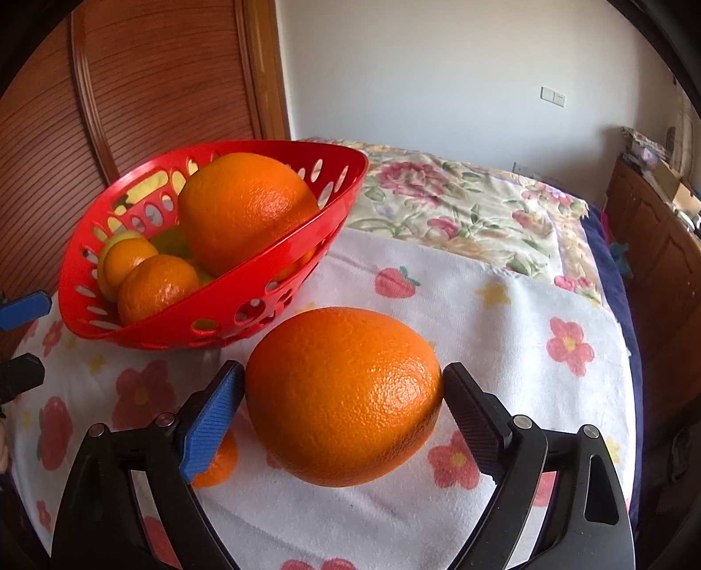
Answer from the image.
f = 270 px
What is the distance between the large orange seen at <344, 402> and the point at <392, 312>, measured point to point (mm)?
=> 119 mm
Depth to the point at <283, 98>, please. Use mm.
=> 1757 mm
Find the red basket and give the pixel.
=> <209, 307>
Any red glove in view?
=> No
I need to know if the point at <395, 137> is closer than 900 mm to the camera.
=> No
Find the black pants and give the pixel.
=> Not in the image
